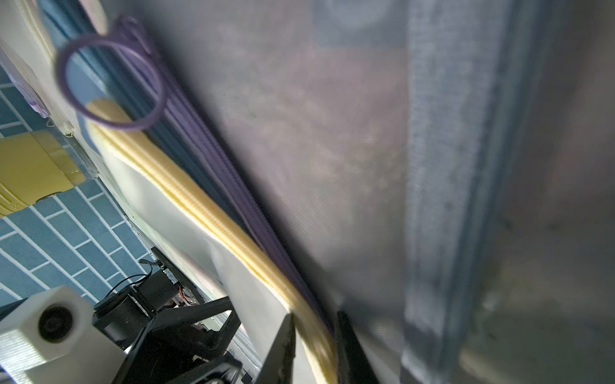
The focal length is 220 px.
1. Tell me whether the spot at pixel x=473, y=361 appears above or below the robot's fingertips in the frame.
Below.
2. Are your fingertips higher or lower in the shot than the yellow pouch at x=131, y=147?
Lower.
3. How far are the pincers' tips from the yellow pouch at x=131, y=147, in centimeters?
About 9.0 centimetres.
